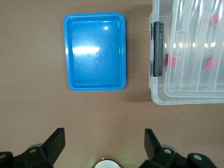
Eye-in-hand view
Q1. How far left or right of the fingertips is the handle seen at column 157, row 49? [centimeters]
A1. 15.6 cm right

Q2. Give the up/down error between the gripper's forward axis and the handle seen at column 157, row 49, measured in the wrist camera view. [centimeters]
A2. 15.7 cm up

Q3. Distance from the jaw tips to the handle seen at column 157, row 49 along the approach axis? [centimeters]
A3. approximately 29.6 cm

